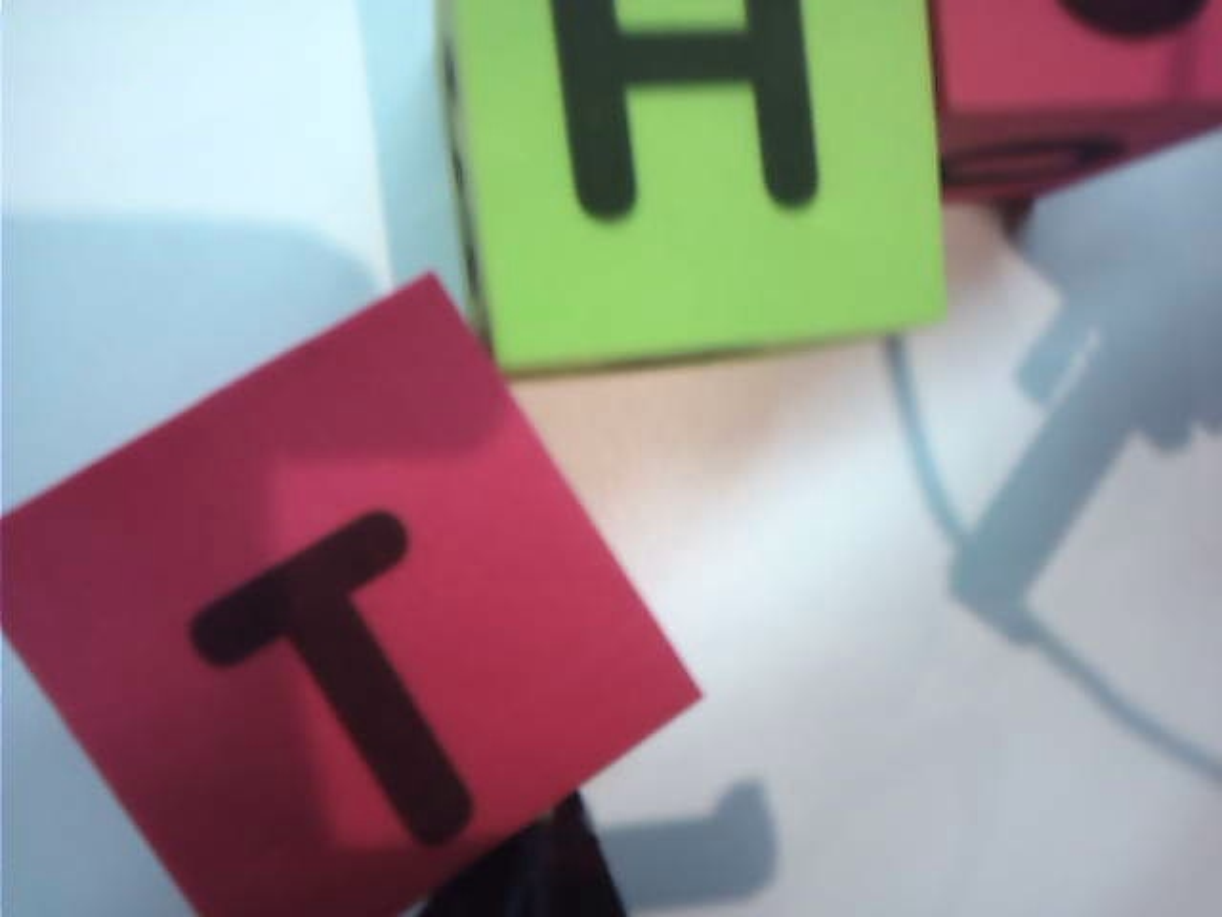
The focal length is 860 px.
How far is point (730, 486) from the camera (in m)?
0.142
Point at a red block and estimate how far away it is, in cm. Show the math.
Pixel: (329, 621)
Opposite edges: (106, 775), (564, 485)
Span in pixels = sqrt((564 - 106)**2 + (775 - 485)**2) = 542 px
Actual span ~ 4.6 cm
Distance from the camera = focal length * actual span / span in pixels = 860 * 4.6 / 542 = 7.3 cm
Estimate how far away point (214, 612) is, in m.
0.075
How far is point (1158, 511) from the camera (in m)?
0.161
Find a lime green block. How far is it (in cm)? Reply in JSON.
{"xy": [711, 266], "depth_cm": 8.6}
